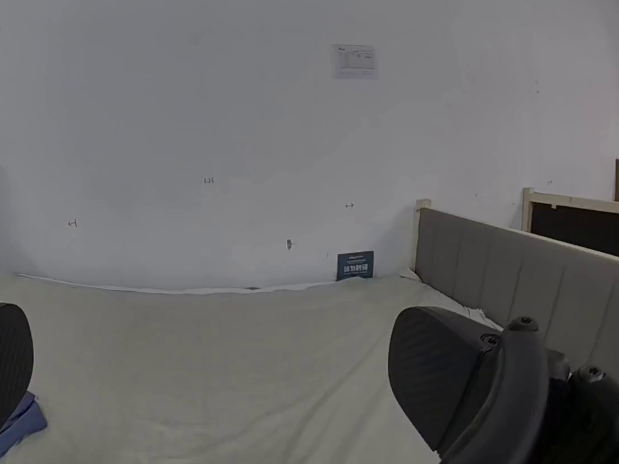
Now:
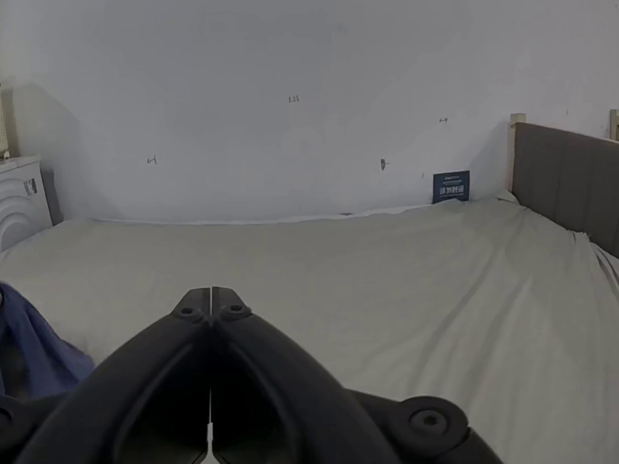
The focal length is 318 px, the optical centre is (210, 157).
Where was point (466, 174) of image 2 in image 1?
[370, 254]
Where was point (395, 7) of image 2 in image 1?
[313, 100]
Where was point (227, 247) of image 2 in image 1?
[135, 315]
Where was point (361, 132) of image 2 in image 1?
[269, 214]
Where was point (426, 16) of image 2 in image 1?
[341, 110]
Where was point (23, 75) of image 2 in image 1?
out of view
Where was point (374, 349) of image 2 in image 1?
[257, 415]
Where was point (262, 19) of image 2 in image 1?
[187, 103]
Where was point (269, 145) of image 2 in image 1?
[182, 220]
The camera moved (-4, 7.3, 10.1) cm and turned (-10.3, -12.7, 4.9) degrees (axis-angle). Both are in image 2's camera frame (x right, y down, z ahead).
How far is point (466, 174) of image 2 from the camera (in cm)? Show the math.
Same point in image 1: (370, 254)
Lens distortion: too large to triangulate
Depth: about 103.2 cm
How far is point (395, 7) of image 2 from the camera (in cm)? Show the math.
Same point in image 1: (313, 100)
Lens distortion: too large to triangulate
Depth: about 100.9 cm
